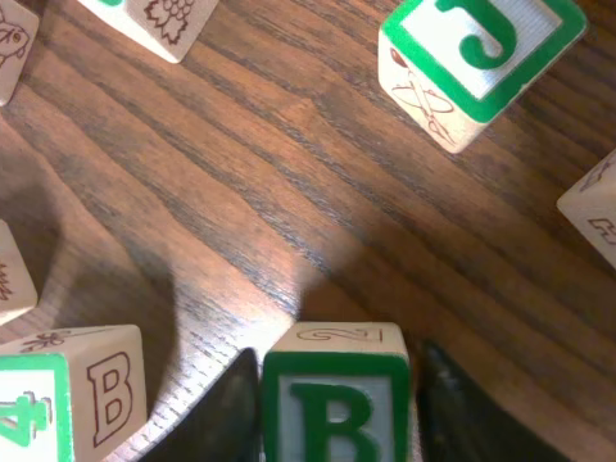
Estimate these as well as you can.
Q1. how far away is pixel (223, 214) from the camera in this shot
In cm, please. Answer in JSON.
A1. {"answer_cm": 12.0}

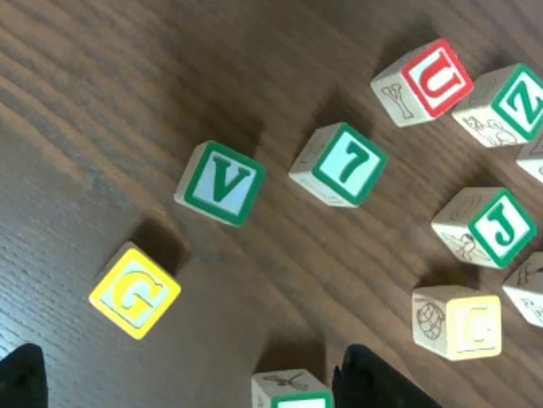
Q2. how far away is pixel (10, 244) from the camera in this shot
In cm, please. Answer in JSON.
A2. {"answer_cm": 23.2}

